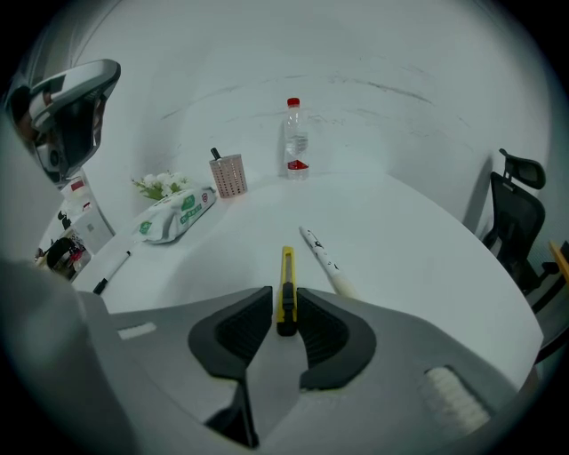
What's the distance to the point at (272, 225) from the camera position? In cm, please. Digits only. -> 21.6
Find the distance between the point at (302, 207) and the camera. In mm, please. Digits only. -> 253
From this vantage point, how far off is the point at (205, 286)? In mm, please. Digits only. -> 130
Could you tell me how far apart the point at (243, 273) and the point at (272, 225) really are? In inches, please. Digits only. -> 3.7
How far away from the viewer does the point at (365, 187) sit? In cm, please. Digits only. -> 31.1
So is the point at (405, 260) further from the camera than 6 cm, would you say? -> Yes.
